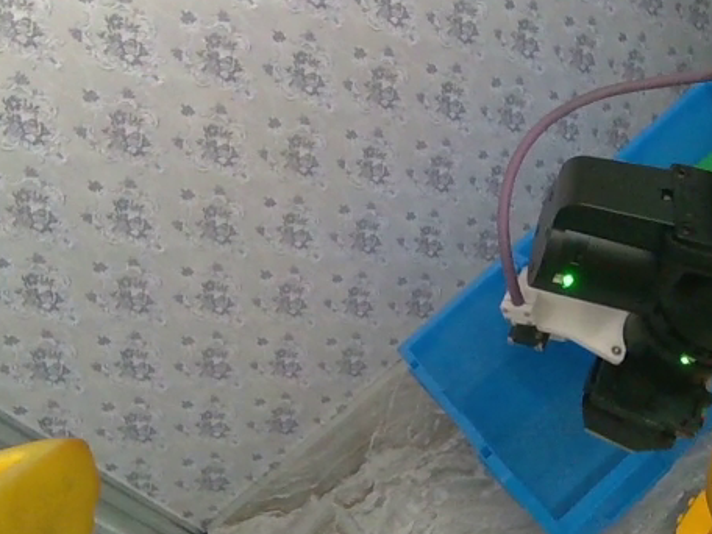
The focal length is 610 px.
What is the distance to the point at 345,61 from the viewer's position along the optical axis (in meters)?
0.636

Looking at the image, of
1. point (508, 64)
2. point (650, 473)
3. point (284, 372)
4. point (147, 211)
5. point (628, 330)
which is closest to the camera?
point (628, 330)

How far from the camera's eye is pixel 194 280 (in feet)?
2.247

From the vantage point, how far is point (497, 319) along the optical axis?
0.660 m

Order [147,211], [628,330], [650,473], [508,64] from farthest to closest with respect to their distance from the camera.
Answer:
[508,64] → [147,211] → [650,473] → [628,330]

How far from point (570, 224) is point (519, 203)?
52.9cm

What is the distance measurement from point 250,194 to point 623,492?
1.492 ft

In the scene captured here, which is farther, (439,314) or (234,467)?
(234,467)

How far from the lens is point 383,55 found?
0.647 metres

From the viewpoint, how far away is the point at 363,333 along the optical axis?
2.591 ft

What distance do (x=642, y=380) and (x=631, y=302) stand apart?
0.273ft

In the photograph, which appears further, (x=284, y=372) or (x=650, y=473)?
(x=284, y=372)

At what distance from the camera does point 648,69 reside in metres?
0.765

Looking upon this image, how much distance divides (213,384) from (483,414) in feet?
1.051

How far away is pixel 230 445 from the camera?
2.607ft

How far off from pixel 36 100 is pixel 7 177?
0.078 metres

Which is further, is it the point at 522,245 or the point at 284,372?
the point at 284,372

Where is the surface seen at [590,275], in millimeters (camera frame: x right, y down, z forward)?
(111, 4, 283)

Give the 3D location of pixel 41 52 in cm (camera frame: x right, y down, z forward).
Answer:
(-27.8, -19.0, 54.6)

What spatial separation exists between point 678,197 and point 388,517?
49.9 centimetres

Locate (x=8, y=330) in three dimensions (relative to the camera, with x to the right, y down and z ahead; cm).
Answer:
(-35.2, 6.4, 64.1)

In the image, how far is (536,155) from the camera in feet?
2.505

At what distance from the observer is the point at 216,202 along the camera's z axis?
0.656 meters
